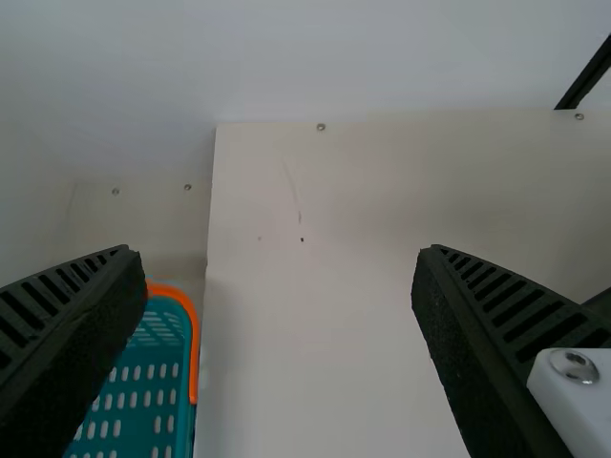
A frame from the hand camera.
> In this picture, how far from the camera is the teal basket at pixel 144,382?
53.0 cm
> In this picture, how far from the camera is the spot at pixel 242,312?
45.3 cm
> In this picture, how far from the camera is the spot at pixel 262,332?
44.2 cm
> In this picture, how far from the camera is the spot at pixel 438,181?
55.0 cm
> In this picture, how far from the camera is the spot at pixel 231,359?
42.6 cm
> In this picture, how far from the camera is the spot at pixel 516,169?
56.2 cm
